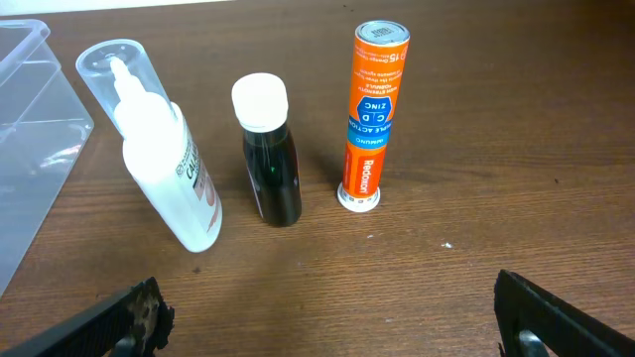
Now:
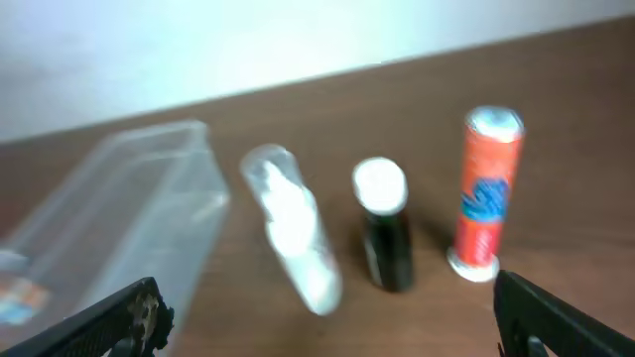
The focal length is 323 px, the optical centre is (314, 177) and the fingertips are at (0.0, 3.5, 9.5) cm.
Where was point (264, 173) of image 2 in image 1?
[108, 73]
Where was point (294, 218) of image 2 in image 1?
[152, 134]
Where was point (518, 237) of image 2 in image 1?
[400, 169]
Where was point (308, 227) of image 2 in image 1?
[174, 148]
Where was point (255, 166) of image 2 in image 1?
[96, 61]
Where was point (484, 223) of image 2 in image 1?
[368, 149]
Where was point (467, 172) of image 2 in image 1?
[354, 91]
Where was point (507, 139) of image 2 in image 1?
[393, 49]
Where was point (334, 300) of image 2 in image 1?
[213, 236]
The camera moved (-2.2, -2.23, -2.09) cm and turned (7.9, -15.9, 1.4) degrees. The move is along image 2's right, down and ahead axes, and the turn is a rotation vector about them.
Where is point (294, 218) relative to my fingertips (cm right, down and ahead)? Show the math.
Same point in image 1: (152, 134)
Lens distortion: small
Corrected for the turn = (152, 134) rotated by (-7.9, 15.9, -1.4) degrees = (253, 183)
Parallax in x = 253 - 294 = -41 px
Pixels from centre = 253 - 314 = -61 px
Depth = (focal length * move right - pixels from centre * move ahead) / parallax = (323 * (-2.2) - (-61) * (-2.09)) / (-41) = (-710.6 - 127.49) / (-41) = -838.09 / (-41) = 20.4 cm
Right of the camera = (x - centre x) * depth / focal length = (294 - 314) * 20.4 / 323 = -1.3 cm
Down from the camera = (y - centre y) * depth / focal length = (218 - 177) * 20.4 / 323 = 2.6 cm
From the fingertips = (right, down, depth) - fingertips = (-1.3, 2.6, 20.4) - (0.0, 3.5, 9.5) = (-1.3, -0.9, 10.9) cm
If I closed now, would that point be between the fingertips? no
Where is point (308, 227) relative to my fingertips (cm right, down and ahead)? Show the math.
Same point in image 1: (174, 148)
Lens distortion: small
Corrected for the turn = (174, 148) rotated by (-7.9, 15.9, -1.4) degrees = (271, 196)
Parallax in x = 271 - 308 = -37 px
Pixels from centre = 271 - 314 = -43 px
Depth = (focal length * move right - pixels from centre * move ahead) / parallax = (323 * (-2.2) - (-43) * (-2.09)) / (-37) = (-710.6 - 89.87) / (-37) = -800.47 / (-37) = 21.6 cm
Right of the camera = (x - centre x) * depth / focal length = (308 - 314) * 21.6 / 323 = -0.4 cm
Down from the camera = (y - centre y) * depth / focal length = (227 - 177) * 21.6 / 323 = 3.3 cm
From the fingertips = (right, down, depth) - fingertips = (-0.4, 3.3, 21.6) - (0.0, 3.5, 9.5) = (-0.4, -0.2, 12.1) cm
If I closed now, would that point be between the fingertips? no
